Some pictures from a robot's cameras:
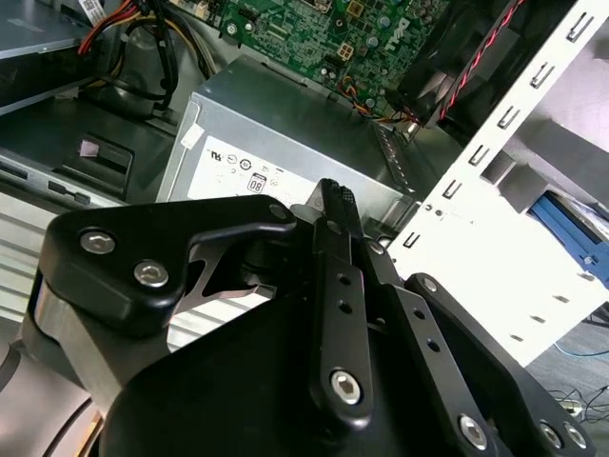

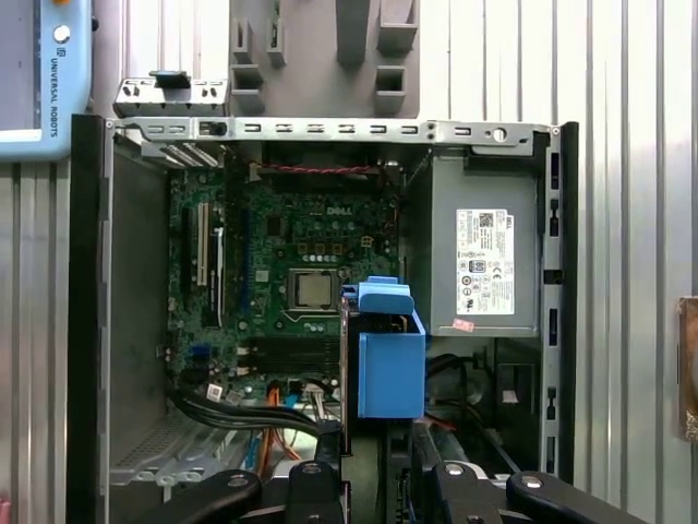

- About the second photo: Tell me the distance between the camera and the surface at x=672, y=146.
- Looks like 0.476 meters.
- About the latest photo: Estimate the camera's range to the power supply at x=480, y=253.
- 0.316 meters or so.
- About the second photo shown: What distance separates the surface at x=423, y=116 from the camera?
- Roughly 0.476 meters from the viewpoint.
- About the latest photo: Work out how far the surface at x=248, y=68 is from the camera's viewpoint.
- About 0.431 meters from the camera.
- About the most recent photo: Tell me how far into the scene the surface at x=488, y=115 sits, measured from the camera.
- Looks like 0.477 meters.
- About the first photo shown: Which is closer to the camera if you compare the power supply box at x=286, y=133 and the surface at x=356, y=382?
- The surface at x=356, y=382 is closest.
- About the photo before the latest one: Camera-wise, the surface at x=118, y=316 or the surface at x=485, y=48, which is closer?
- The surface at x=118, y=316 is nearer.
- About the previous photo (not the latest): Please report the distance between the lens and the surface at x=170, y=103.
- Roughly 0.346 meters.
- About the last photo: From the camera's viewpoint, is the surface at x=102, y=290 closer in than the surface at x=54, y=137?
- Yes.
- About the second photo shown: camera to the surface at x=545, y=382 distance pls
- Around 0.306 meters.
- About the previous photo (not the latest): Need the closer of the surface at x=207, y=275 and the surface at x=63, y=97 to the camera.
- Closer: the surface at x=207, y=275
